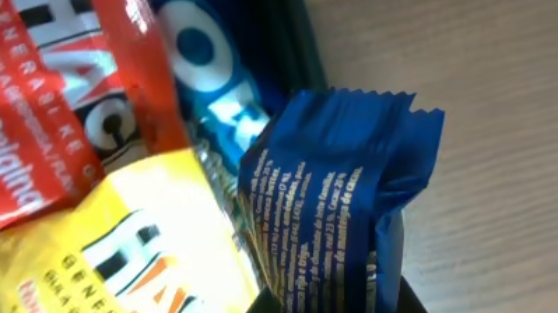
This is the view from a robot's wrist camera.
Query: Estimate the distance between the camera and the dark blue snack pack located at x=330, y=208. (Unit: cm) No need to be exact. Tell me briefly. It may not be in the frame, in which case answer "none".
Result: Around 7cm.
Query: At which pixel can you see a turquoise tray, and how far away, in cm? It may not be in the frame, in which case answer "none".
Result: none
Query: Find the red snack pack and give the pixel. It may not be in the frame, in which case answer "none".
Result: x=16, y=97
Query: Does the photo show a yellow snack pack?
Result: yes
